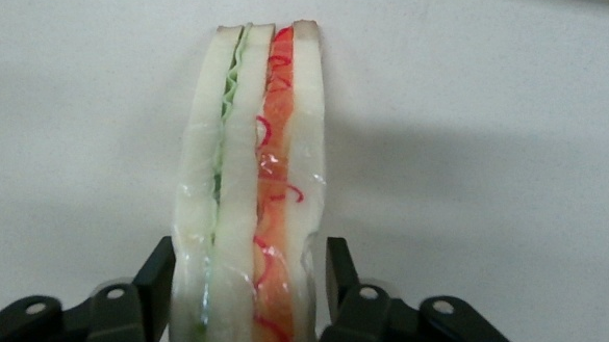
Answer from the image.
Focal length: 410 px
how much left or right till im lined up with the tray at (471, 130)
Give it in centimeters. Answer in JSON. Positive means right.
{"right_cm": 10.1}

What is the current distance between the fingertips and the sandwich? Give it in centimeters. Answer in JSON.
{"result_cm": 4.0}

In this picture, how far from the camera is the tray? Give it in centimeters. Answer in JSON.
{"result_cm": 19.2}

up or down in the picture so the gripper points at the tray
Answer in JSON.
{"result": "up"}

